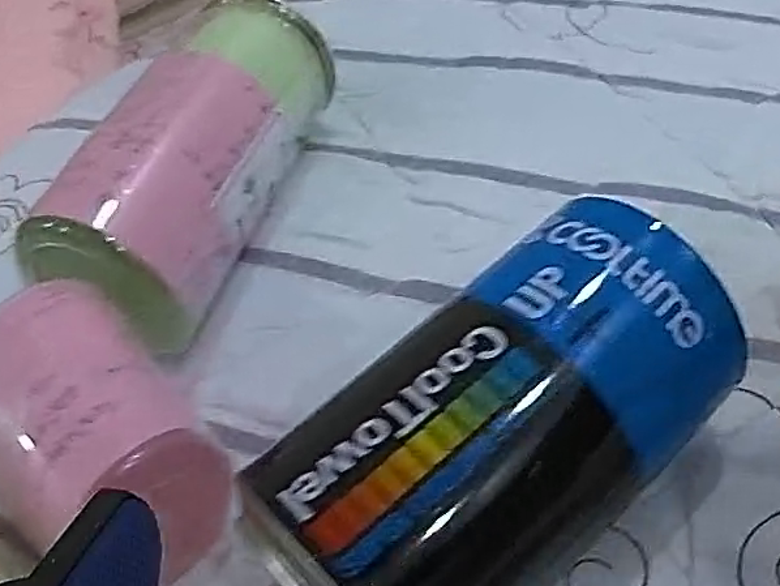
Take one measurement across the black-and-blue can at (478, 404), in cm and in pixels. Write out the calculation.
True span ≈ 5.7 cm
Edge pixels: (413, 329), (594, 537)
Apparent span = √((594 − 413)² + (537 − 329)²) = 276 px
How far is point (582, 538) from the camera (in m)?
0.156
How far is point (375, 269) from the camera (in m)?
0.266
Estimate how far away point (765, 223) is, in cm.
25.6
